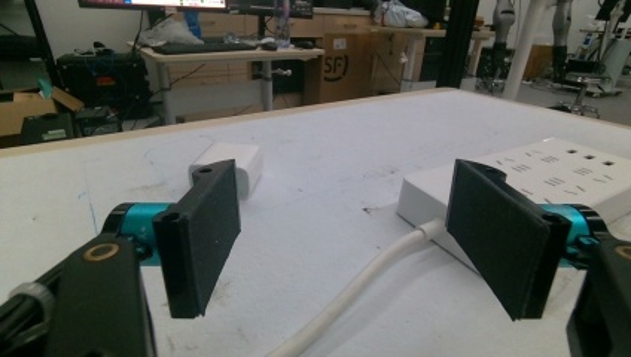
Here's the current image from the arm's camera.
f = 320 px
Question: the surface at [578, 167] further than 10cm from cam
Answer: yes

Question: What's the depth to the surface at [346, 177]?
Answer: 29.4cm

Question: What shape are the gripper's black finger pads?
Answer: They are flat and roughly rectangular.

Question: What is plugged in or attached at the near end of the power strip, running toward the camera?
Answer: A white cable comes out of the near end of the power strip.

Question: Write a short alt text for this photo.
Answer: Robot gripper over a white table in a workshop

